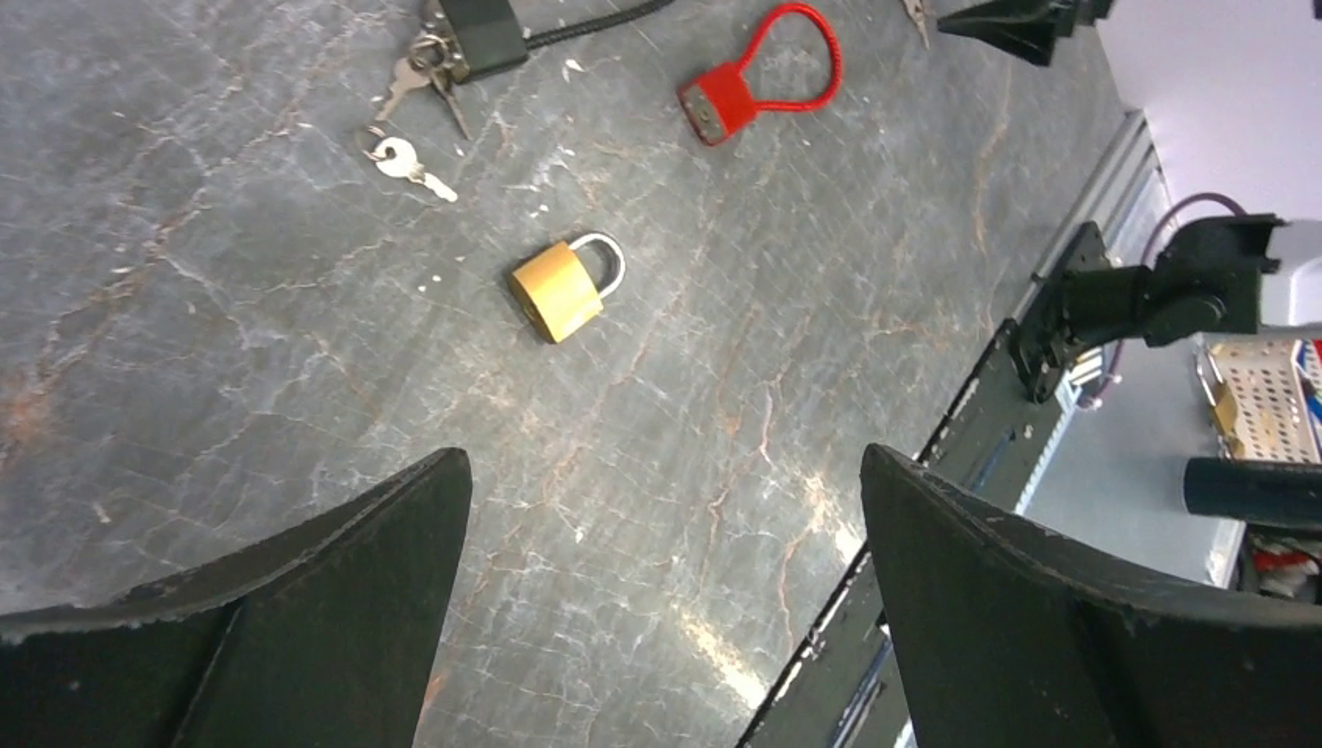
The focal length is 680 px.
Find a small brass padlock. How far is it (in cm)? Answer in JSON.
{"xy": [552, 287], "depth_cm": 29.3}
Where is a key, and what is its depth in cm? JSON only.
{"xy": [410, 78], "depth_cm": 27.1}
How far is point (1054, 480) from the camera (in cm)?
58.8
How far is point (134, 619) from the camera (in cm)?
6.0
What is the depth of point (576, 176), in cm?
31.7
